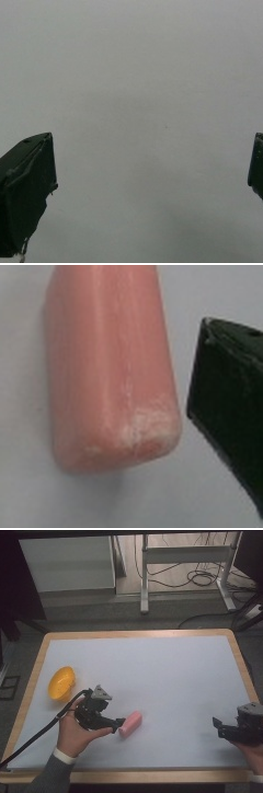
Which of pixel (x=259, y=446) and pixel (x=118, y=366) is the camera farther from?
pixel (x=118, y=366)

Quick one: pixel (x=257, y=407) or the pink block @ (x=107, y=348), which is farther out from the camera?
pink block @ (x=107, y=348)

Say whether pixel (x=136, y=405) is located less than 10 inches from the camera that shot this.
yes

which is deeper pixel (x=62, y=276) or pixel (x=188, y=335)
pixel (x=188, y=335)

